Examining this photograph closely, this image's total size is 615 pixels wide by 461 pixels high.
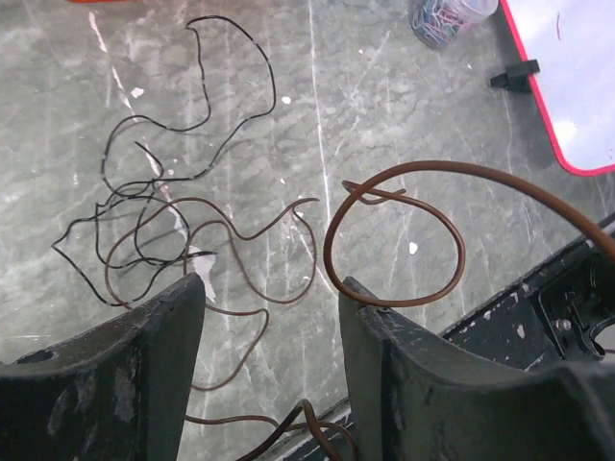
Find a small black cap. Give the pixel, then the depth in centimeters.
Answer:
(516, 74), 41.5 centimeters

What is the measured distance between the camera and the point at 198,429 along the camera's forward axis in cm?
25.1

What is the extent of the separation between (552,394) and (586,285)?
1.521 feet

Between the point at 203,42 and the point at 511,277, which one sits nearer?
the point at 203,42

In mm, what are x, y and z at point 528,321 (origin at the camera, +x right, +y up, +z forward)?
(205, -85, 394)

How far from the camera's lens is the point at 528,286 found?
403 mm

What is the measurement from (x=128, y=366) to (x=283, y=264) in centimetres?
22.4

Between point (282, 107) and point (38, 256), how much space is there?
0.201 m

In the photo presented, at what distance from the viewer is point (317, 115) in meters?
0.340

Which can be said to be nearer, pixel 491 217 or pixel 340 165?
pixel 340 165

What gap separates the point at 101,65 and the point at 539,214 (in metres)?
0.420

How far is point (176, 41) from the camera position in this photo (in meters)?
0.299

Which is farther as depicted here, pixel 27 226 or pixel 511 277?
pixel 511 277

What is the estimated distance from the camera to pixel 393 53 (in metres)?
0.393

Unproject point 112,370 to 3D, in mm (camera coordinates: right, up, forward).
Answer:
(-34, -24, 69)

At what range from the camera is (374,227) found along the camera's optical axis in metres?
0.341

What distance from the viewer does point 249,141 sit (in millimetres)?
308

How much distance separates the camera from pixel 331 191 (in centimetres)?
33.0
